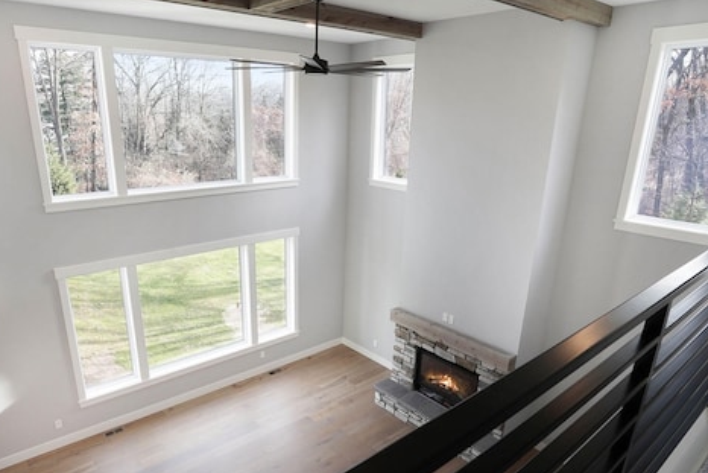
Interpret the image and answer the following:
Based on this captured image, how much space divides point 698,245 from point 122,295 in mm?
6015

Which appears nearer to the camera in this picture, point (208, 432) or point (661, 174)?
point (661, 174)

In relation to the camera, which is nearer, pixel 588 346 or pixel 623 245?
pixel 588 346

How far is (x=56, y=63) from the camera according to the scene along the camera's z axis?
4.72 meters

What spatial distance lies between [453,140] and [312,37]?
245 cm

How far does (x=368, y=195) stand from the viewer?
23.6ft

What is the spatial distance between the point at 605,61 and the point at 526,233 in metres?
1.75

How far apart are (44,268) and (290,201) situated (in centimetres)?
325

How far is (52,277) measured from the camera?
4.83m

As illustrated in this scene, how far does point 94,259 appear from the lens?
16.7 ft

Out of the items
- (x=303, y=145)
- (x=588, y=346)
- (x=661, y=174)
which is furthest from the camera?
(x=303, y=145)

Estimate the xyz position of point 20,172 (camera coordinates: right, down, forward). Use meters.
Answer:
(-3.34, -0.64, 4.52)

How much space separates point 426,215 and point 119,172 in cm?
362

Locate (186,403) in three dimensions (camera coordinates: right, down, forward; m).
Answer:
(-2.32, 2.31, 6.18)

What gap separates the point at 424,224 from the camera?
5.93m

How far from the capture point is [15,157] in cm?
447

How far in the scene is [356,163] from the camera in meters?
7.30

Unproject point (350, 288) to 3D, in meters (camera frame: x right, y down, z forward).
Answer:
(-0.08, 0.87, 7.77)

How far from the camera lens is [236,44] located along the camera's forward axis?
584cm

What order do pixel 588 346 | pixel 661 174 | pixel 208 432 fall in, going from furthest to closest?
pixel 208 432 → pixel 661 174 → pixel 588 346

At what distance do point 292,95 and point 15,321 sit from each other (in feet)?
14.3

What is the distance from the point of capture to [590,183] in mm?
5028

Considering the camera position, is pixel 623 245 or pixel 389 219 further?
pixel 389 219
